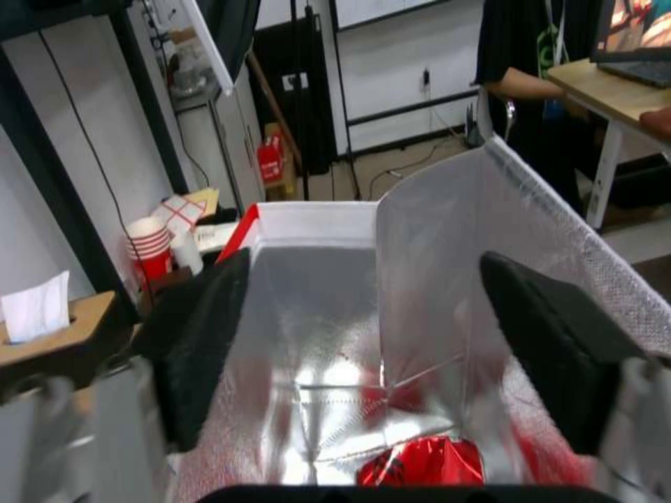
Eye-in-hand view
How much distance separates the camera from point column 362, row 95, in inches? Estimated at 96.1 inches.
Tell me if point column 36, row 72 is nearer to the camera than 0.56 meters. Nope.
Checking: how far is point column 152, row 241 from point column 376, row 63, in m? Close to 1.848 meters.
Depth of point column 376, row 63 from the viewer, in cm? It's roughly 233.9 centimeters from the lens.
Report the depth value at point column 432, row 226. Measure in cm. Roughly 27.3 centimeters.
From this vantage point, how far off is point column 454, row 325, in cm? 31.3 centimeters or so.
